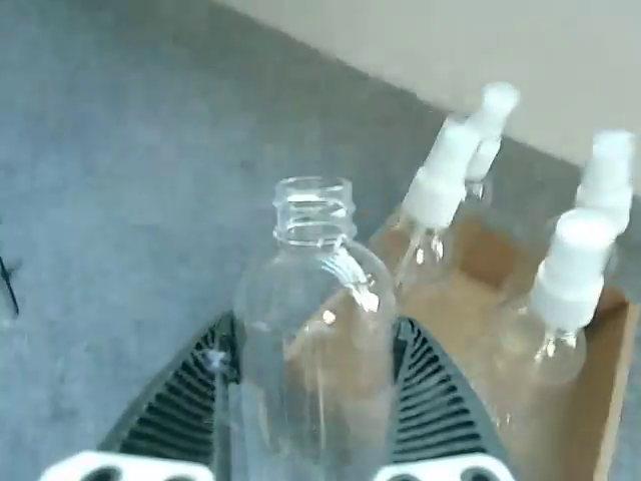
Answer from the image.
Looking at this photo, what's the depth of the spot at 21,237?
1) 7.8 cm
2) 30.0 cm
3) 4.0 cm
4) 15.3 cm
2

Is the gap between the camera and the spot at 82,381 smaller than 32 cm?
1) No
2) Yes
2

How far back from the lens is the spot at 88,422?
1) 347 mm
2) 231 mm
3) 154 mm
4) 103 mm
2

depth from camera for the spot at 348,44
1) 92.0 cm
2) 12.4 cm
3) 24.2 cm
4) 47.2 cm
4

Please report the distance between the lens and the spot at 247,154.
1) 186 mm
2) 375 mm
2

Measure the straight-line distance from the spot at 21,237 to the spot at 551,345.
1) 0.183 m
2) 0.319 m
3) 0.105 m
2

